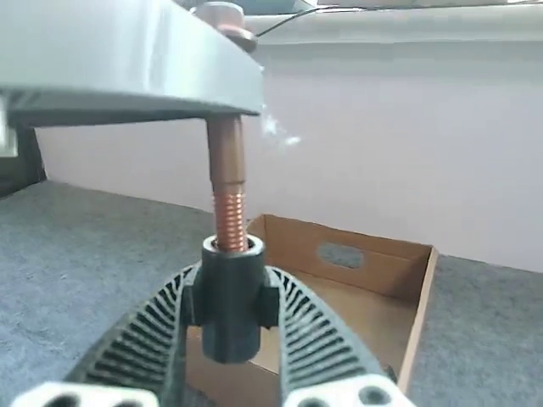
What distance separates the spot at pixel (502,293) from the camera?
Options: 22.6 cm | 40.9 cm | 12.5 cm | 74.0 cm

40.9 cm

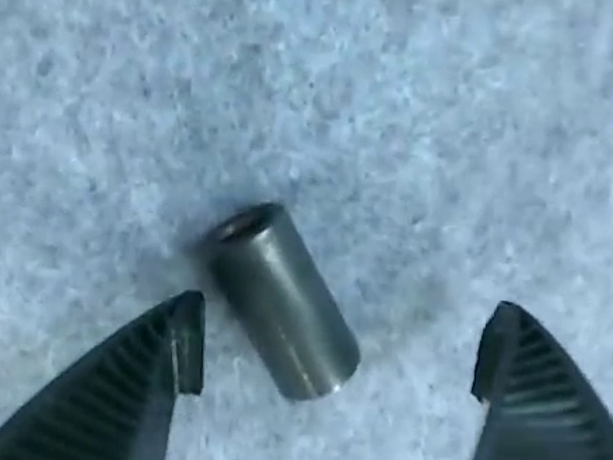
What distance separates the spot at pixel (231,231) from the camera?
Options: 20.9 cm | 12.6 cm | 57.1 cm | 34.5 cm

12.6 cm

